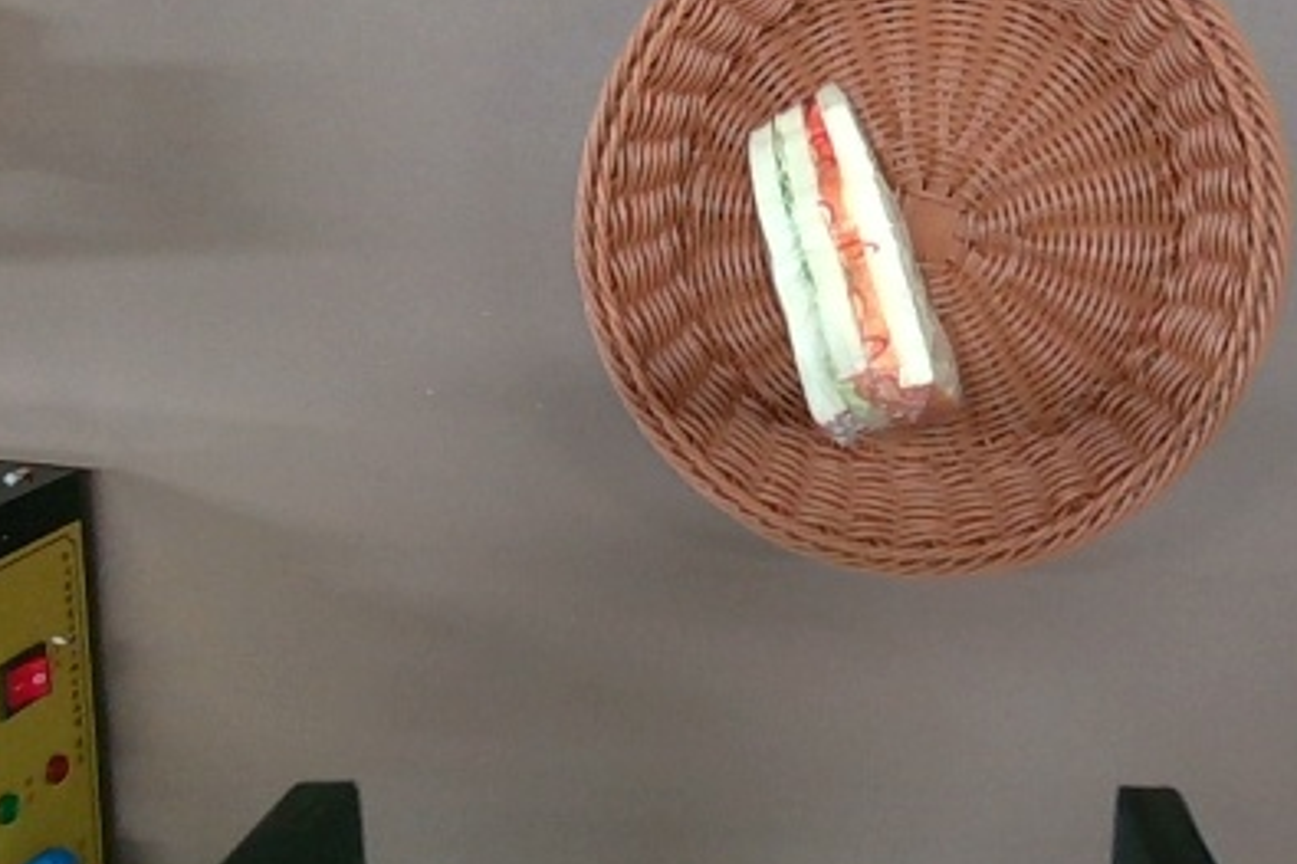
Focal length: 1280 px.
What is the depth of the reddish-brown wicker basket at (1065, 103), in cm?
52.6
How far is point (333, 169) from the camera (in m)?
0.586
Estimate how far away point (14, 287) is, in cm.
60.4
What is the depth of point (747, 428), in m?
0.580
